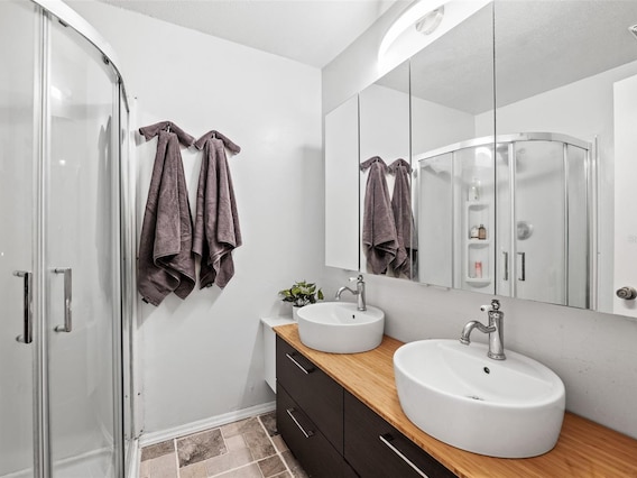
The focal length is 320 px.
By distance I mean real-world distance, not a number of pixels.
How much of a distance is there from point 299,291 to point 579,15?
1.71 meters

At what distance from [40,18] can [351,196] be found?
4.70 feet

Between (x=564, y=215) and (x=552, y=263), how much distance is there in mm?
145

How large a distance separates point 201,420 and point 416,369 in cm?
145

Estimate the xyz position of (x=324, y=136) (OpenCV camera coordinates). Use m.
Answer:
(0.04, -0.70, 2.15)

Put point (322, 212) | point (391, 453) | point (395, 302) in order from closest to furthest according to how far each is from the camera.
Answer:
point (391, 453), point (395, 302), point (322, 212)

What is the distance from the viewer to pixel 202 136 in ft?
6.01

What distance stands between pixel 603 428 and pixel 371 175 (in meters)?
1.28

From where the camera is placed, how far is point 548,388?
0.88 metres

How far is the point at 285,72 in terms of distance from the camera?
2.13m

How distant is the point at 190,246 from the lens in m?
1.72

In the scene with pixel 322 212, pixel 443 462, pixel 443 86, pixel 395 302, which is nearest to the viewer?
pixel 443 462

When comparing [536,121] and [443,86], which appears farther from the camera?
[443,86]

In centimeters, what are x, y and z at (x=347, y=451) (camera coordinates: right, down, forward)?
(10, 78, 116)

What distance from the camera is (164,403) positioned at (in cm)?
178

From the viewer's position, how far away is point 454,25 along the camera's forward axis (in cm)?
126

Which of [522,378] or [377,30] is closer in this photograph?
[522,378]

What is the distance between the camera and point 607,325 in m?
0.91

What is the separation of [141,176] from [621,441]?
7.06 ft

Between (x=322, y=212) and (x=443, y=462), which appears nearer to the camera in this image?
(x=443, y=462)

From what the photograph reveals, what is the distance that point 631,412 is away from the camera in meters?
0.87

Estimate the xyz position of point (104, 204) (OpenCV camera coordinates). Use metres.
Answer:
(-0.85, -0.14, 1.23)

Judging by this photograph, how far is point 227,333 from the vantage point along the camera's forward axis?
194cm
